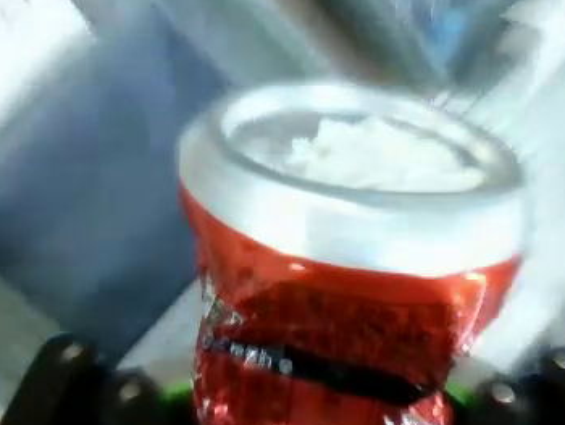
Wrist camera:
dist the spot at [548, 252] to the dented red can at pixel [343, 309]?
76.8 cm
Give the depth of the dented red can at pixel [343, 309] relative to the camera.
9.7 cm
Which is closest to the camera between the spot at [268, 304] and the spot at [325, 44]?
the spot at [268, 304]
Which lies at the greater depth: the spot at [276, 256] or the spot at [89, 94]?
the spot at [89, 94]
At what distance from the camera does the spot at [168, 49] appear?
37.1 cm
